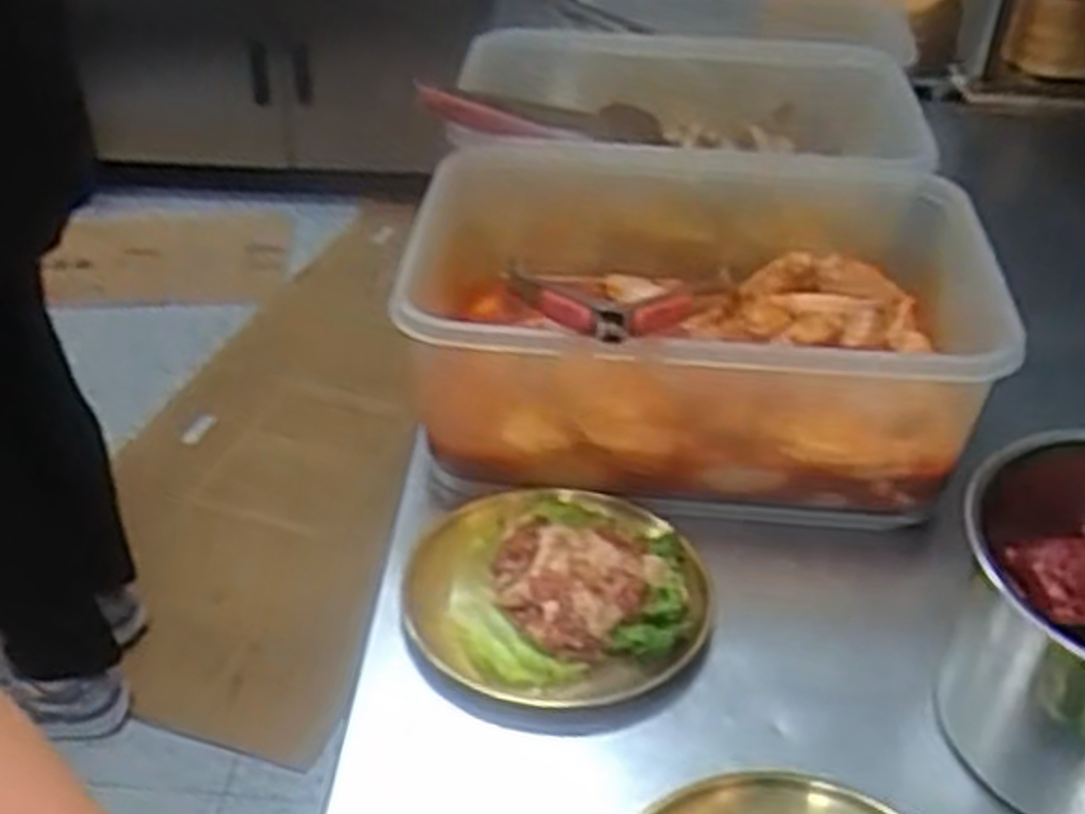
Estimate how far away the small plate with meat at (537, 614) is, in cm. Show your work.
Opposite edges: (400, 601), (712, 601)
Real span: about 16.9 cm
Span in pixels = 712 - 400 = 312 px
Focal length: about 1200 px
Depth = focal length * real span / span in pixels = 1200 * 16.9 / 312 = 65.0 cm
